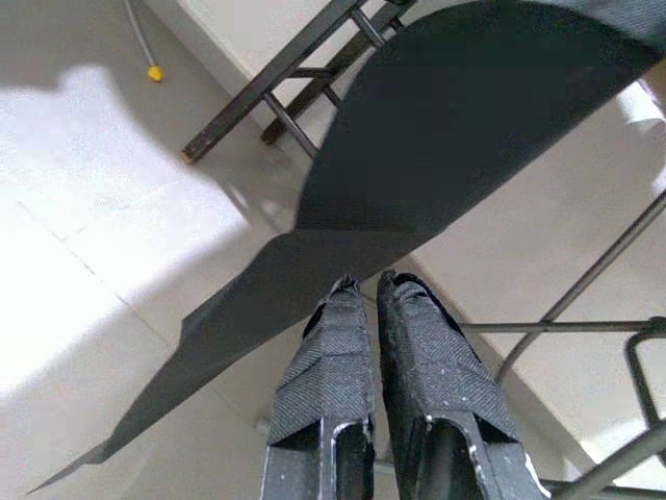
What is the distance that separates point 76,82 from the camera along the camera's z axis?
827mm

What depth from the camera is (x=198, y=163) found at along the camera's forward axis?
0.935m

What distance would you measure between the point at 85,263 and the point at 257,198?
1.393 feet

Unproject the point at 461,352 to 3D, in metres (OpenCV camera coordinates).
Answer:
(0.021, 0.018, 0.069)

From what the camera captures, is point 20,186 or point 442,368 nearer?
point 442,368

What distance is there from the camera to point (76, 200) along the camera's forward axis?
0.713 metres

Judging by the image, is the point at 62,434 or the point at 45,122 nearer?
the point at 62,434

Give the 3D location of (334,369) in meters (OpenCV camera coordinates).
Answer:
(0.000, 0.019, 0.064)

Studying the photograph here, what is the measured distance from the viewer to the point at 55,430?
0.539m

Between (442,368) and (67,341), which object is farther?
(67,341)

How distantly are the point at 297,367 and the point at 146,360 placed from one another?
0.678m

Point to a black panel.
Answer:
(447,116)

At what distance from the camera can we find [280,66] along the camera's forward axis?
719mm

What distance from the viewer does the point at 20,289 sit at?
1.941 ft

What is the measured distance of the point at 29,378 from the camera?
54.5 cm

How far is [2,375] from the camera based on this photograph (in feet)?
1.731

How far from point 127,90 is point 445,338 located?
100.8 centimetres

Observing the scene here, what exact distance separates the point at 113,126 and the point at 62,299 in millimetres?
382
